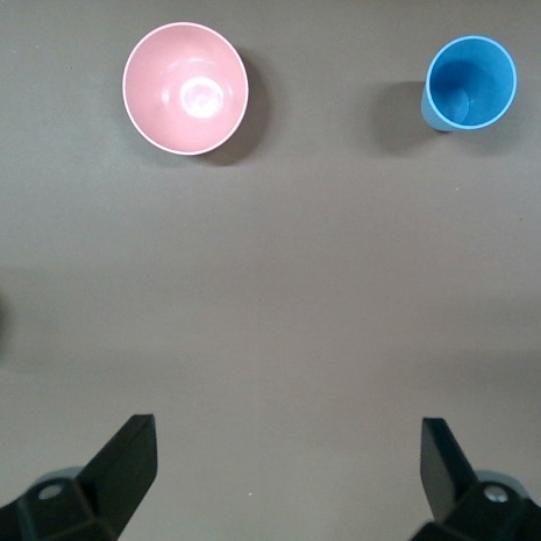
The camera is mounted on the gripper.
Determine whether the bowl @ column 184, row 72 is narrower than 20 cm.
Yep.
